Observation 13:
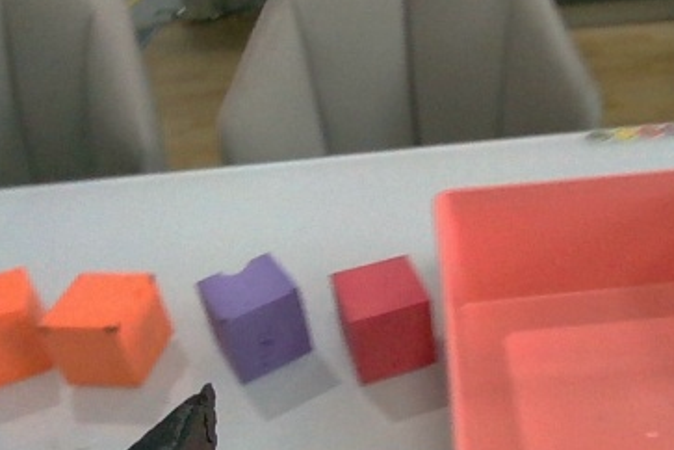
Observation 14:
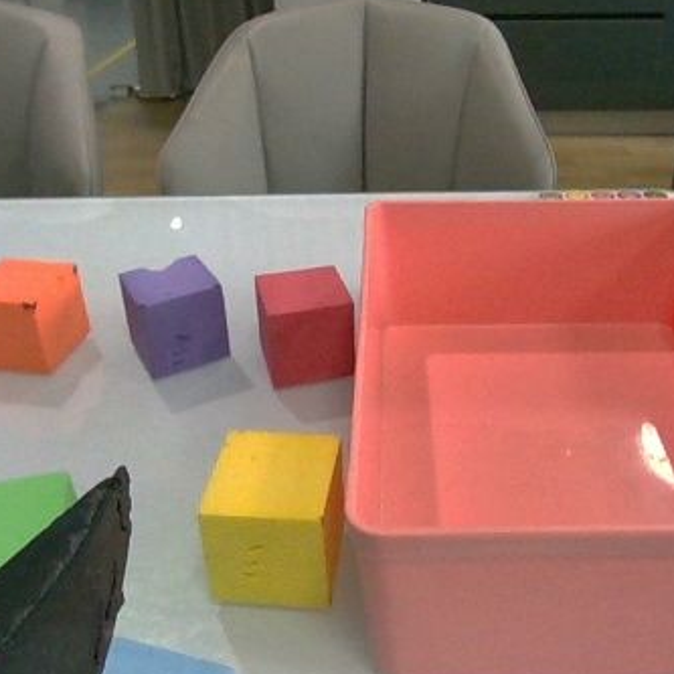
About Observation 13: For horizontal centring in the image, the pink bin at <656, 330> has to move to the left.
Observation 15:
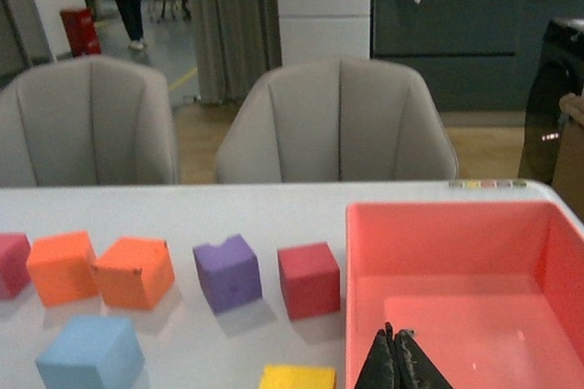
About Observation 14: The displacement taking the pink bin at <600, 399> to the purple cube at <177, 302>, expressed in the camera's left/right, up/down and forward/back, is 29.1 centimetres left, 6.7 centimetres up and 0.8 centimetres forward.
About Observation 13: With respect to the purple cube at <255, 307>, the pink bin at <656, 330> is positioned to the right in the frame.
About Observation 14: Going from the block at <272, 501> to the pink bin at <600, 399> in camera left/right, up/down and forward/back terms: 20.5 centimetres right, 2.9 centimetres up and 16.7 centimetres forward.
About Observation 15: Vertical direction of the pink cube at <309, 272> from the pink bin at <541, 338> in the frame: up
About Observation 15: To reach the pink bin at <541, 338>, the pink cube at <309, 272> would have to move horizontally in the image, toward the right.
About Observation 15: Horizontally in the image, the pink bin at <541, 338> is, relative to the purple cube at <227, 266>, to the right.
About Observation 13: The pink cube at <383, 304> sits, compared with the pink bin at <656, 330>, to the left in the photo.
